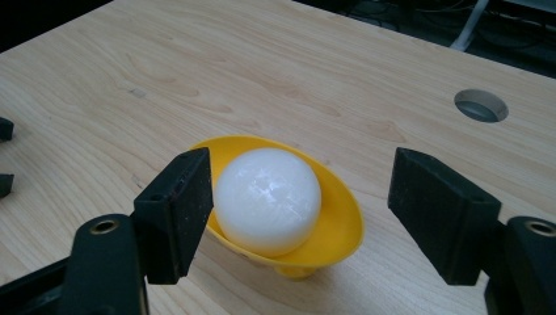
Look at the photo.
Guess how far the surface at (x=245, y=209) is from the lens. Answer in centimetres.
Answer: 16.0 centimetres
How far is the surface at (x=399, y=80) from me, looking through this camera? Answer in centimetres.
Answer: 31.9 centimetres
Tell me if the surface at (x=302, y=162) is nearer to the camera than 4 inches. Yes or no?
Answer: No
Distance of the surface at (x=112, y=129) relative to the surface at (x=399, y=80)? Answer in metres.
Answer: 0.315 metres
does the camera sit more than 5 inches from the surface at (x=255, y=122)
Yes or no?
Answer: Yes
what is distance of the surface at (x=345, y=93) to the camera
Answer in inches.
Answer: 12.2 inches
